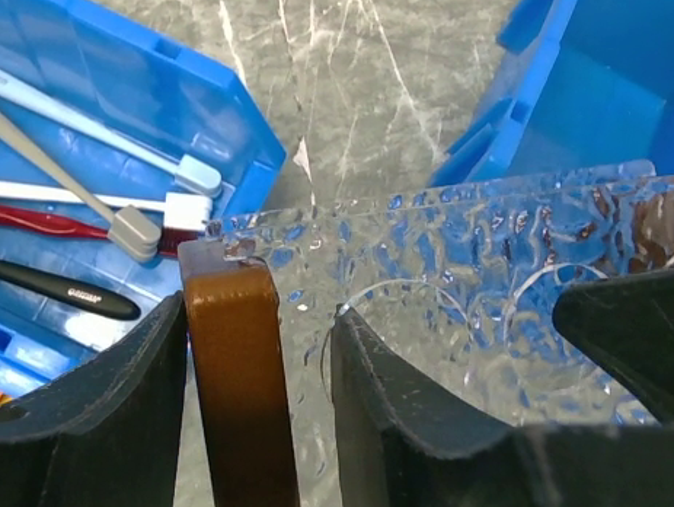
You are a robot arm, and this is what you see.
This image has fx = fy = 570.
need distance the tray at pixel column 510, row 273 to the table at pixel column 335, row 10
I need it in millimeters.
306 mm

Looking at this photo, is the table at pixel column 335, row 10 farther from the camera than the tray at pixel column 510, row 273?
yes

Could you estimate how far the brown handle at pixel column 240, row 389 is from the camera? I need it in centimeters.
11.8 cm

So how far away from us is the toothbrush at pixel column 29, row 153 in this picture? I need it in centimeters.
31.6 cm

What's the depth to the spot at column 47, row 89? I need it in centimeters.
33.0 cm

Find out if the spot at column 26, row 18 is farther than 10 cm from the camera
yes

